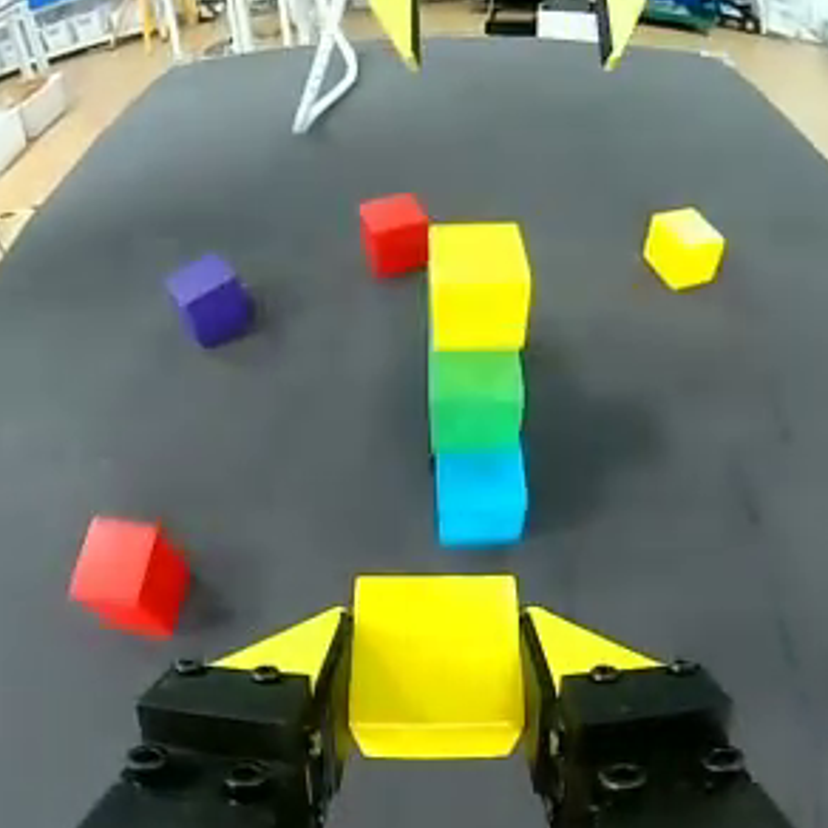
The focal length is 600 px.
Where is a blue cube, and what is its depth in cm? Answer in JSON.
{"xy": [480, 489], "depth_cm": 20.1}
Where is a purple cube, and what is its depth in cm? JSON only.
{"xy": [208, 293], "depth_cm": 26.7}
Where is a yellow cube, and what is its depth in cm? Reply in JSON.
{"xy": [681, 250], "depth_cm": 29.6}
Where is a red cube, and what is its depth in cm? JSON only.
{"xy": [134, 577], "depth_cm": 17.4}
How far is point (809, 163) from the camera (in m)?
0.426
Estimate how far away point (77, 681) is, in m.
0.174
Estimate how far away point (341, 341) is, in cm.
28.4
